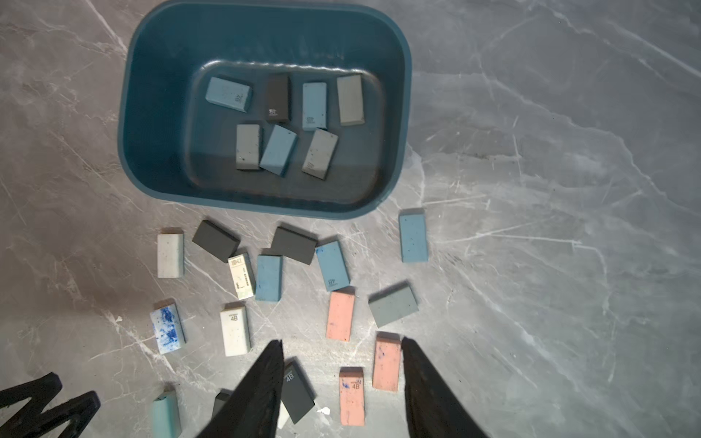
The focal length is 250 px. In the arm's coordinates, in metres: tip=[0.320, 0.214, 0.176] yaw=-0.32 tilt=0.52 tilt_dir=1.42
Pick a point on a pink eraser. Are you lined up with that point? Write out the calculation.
Pink eraser: pixel (341, 300)
Spot straight below the gripper: (359, 274)
Error right in the picture ≈ -0.017 m
Error up in the picture ≈ -0.022 m
Picture right, in the arm's axes = (cos(yaw), sin(yaw)) = (cos(-0.32), sin(-0.32)) = (0.949, -0.315)
Picture up, in the arm's axes = (-sin(yaw), cos(yaw)) = (0.315, 0.949)
Move = error right × picture right + error up × picture up = -0.017 × (0.949, -0.315) + (-0.022) × (0.315, 0.949) = (-0.023, -0.016) m
Target = tip + move = (0.320, 0.214) + (-0.023, -0.016) = (0.297, 0.198) m
Length of the move = √((-0.023)² + (-0.016)²) = 0.028 m
Lined up (within 0.02 m)? 0.028 ≥ 0.02, so no
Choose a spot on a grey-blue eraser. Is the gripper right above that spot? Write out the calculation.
Grey-blue eraser: pixel (329, 256)
Spot straight below the gripper: (359, 274)
Error right in the picture ≈ -0.029 m
Error up in the picture ≈ 0.019 m
Picture right, in the arm's axes = (cos(yaw), sin(yaw)) = (cos(-0.32), sin(-0.32)) = (0.949, -0.315)
Picture up, in the arm's axes = (-sin(yaw), cos(yaw)) = (0.315, 0.949)
Move = error right × picture right + error up × picture up = -0.029 × (0.949, -0.315) + 0.019 × (0.315, 0.949) = (-0.022, 0.027) m
Target = tip + move = (0.320, 0.214) + (-0.022, 0.027) = (0.298, 0.241) m
Length of the move = √((-0.022)² + 0.027²) = 0.035 m
Lined up (within 0.02 m)? 0.035 ≥ 0.02, so no
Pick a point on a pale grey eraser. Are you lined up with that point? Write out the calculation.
Pale grey eraser: pixel (322, 146)
Spot straight below the gripper: (359, 274)
Error right in the picture ≈ -0.037 m
Error up in the picture ≈ 0.122 m
Picture right, in the arm's axes = (cos(yaw), sin(yaw)) = (cos(-0.32), sin(-0.32)) = (0.949, -0.315)
Picture up, in the arm's axes = (-sin(yaw), cos(yaw)) = (0.315, 0.949)
Move = error right × picture right + error up × picture up = -0.037 × (0.949, -0.315) + 0.122 × (0.315, 0.949) = (0.003, 0.127) m
Target = tip + move = (0.320, 0.214) + (0.003, 0.127) = (0.323, 0.341) m
Length of the move = √(0.003² + 0.127²) = 0.127 m
Lined up (within 0.02 m)? 0.127 ≥ 0.02, so no
